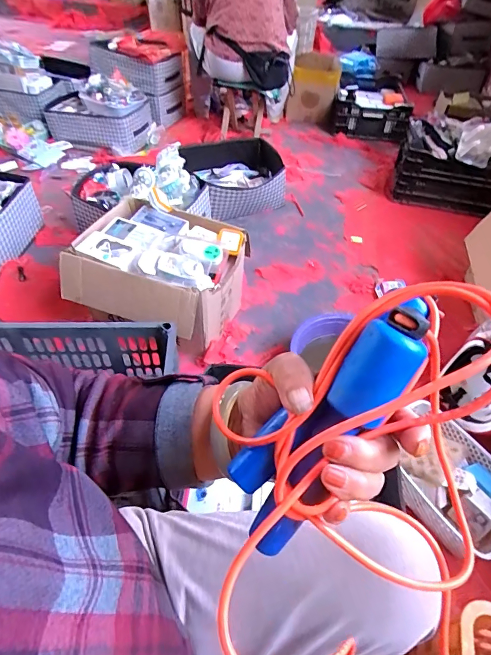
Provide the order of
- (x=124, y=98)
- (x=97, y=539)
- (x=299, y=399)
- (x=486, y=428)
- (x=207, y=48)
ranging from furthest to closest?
1. (x=124, y=98)
2. (x=207, y=48)
3. (x=486, y=428)
4. (x=97, y=539)
5. (x=299, y=399)

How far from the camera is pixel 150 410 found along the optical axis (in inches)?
12.28

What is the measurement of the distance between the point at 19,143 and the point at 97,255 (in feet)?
5.21

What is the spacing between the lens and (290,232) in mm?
1542

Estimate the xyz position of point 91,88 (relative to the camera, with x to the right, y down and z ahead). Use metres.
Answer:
(-0.831, -1.284, 2.116)

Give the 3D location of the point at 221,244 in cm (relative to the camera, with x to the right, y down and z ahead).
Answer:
(-6.3, -21.7, 102.5)

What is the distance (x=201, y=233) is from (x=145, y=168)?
43.1 cm

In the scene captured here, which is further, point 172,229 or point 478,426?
point 172,229

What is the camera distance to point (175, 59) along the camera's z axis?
7.253ft

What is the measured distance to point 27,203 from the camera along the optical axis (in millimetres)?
1470

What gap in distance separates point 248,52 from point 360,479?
2008mm

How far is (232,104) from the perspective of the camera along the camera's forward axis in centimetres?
223.6

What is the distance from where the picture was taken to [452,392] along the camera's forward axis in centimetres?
103.7

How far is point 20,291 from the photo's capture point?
135.4cm

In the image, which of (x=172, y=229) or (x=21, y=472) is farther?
(x=172, y=229)

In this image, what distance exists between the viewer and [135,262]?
3.100 ft

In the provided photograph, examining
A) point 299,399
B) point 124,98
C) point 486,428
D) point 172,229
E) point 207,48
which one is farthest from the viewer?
point 124,98

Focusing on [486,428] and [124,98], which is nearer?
[486,428]

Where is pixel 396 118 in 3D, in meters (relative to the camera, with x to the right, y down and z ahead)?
(0.832, -1.153, 2.168)

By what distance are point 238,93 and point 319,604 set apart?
2.26 metres

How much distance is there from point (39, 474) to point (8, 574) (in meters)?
0.06

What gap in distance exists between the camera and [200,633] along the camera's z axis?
13.99 inches

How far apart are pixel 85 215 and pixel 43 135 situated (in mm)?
1388
